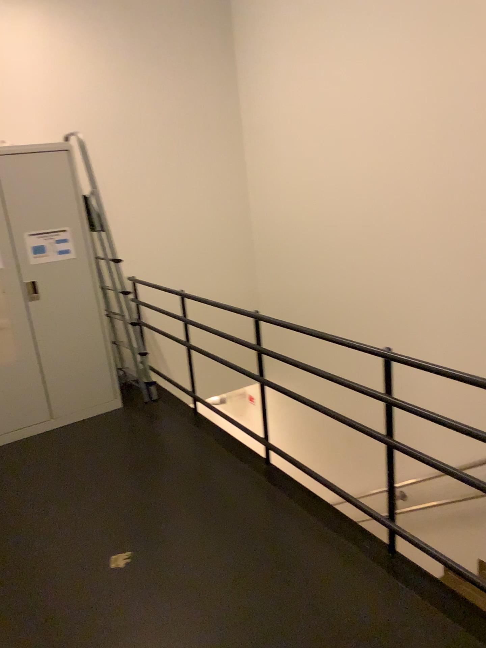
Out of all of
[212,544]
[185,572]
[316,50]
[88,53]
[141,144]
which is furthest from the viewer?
[141,144]

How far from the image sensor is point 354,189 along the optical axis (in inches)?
146

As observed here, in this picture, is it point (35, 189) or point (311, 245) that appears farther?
point (311, 245)

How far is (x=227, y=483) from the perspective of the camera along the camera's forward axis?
9.44ft

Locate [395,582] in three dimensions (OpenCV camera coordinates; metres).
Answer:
(0.59, 1.03, 2.07)

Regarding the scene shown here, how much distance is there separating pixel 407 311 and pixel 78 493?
7.50ft

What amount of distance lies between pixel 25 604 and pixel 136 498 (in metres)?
0.75

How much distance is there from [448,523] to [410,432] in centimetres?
68

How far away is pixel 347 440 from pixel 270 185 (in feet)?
7.33

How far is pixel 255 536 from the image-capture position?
242 cm

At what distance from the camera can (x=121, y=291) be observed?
3.92 metres

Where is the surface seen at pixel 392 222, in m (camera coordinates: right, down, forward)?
(0.97, -0.61, 3.47)

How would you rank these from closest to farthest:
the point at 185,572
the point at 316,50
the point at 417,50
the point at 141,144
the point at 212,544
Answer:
1. the point at 185,572
2. the point at 212,544
3. the point at 417,50
4. the point at 316,50
5. the point at 141,144

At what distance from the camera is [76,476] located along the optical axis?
308cm

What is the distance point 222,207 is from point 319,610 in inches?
140

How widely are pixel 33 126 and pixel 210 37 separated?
1.68 metres

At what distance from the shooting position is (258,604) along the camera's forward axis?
201cm

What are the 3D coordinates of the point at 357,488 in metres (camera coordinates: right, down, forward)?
(0.87, 1.29, 4.05)

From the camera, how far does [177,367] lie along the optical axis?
4.37m

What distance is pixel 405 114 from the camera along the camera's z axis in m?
3.19

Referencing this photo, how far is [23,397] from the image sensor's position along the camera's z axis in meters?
3.66

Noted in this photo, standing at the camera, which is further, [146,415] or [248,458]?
[146,415]

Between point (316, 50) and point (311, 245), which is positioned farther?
point (311, 245)
